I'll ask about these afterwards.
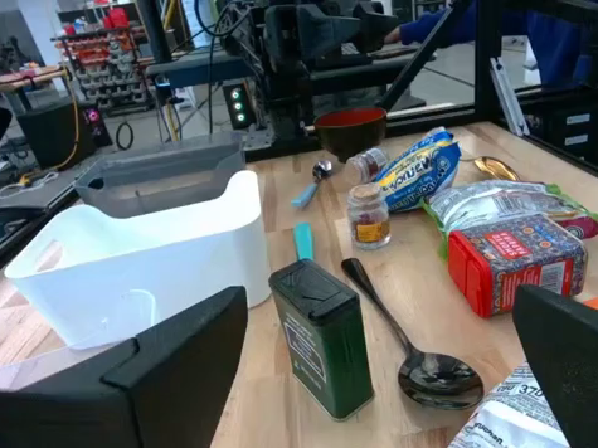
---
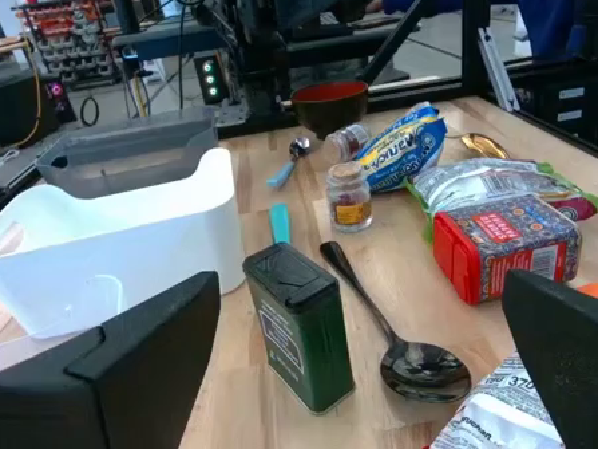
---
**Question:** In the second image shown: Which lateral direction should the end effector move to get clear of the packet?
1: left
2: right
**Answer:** 1

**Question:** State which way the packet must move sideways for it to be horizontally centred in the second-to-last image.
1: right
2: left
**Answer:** 2

